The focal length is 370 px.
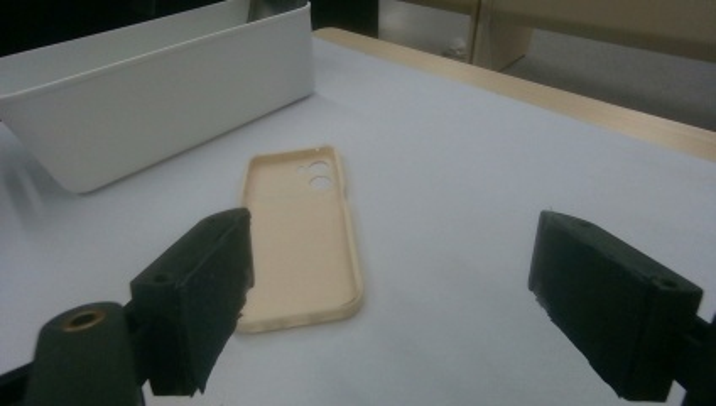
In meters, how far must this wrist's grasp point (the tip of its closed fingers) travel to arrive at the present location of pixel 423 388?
0.109

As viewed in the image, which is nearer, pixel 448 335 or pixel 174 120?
pixel 448 335

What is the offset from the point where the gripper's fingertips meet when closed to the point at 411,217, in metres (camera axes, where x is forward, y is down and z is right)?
(0.153, 0.004, 0.030)

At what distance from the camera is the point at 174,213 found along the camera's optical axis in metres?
0.286

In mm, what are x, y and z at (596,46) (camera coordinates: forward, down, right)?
(2177, -931, 1431)

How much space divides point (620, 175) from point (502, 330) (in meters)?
0.172

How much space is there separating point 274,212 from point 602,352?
23.6cm

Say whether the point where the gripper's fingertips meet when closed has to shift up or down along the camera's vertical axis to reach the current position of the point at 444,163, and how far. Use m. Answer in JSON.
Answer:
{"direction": "up", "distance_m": 0.039}

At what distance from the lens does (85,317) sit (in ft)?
0.203

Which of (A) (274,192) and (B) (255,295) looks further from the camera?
(A) (274,192)

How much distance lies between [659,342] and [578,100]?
41.1cm

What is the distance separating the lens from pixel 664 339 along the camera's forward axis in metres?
0.064

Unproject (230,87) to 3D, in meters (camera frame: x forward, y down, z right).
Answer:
(0.346, -0.109, -0.120)

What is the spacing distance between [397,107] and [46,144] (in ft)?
0.994

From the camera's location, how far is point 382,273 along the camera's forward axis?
0.760ft

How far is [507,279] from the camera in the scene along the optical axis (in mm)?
220

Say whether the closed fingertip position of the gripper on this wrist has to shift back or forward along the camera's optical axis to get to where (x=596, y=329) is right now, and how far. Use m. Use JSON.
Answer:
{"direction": "back", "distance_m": 0.037}

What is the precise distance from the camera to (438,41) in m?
2.084

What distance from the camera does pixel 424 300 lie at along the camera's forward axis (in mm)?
214

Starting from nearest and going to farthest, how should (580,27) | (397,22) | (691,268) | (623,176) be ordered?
(691,268)
(623,176)
(580,27)
(397,22)

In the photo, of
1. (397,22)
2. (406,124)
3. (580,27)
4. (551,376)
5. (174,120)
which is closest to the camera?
(551,376)

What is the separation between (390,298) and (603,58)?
2432 millimetres

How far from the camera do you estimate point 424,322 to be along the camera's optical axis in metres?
0.204

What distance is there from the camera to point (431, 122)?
358 millimetres

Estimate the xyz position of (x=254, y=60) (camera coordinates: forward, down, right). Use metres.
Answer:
(0.349, -0.136, -0.099)

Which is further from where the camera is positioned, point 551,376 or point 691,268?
point 691,268
